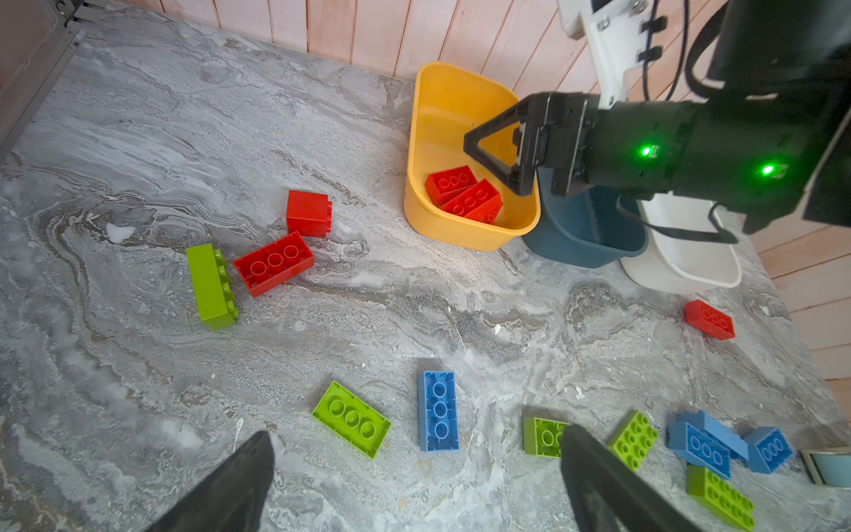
If a tool sits on the left side of the red lego @ 279,261 in the camera's view and pushes it sideways, will the red lego @ 279,261 move away from the gripper?

no

If the left side of the image is trimmed away right up to the gripper, is the lime green lego @ 211,281 removed?

yes

